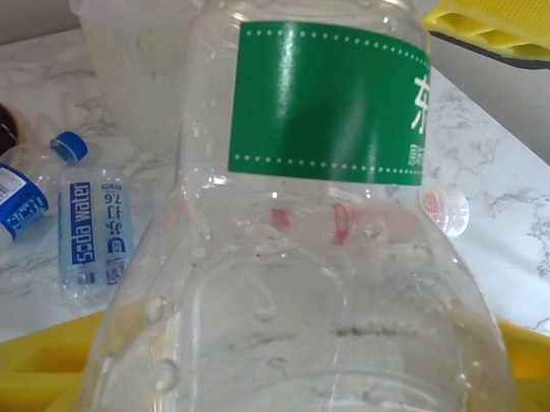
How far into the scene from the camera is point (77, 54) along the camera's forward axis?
49.7 cm

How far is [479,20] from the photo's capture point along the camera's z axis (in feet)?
0.288

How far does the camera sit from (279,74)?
7.5 cm

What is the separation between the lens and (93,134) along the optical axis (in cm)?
43.9

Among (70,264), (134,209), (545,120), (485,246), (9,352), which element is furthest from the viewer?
(545,120)

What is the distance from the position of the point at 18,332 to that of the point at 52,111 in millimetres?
244

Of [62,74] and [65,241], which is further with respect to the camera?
[62,74]

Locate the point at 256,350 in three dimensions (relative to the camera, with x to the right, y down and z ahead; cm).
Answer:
(-0.3, 2.2, 6.0)

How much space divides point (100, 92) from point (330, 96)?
1.537 ft

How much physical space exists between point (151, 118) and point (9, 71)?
21.5 cm

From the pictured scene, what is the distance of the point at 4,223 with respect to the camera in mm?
324

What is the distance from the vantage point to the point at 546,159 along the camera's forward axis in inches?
24.71

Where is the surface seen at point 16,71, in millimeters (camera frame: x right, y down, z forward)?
(-303, -158, 464)

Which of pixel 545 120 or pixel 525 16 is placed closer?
pixel 525 16

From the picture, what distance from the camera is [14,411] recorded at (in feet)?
0.205

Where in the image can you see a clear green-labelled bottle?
(326, 107)

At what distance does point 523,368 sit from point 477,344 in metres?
0.012

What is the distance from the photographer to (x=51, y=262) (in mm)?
358
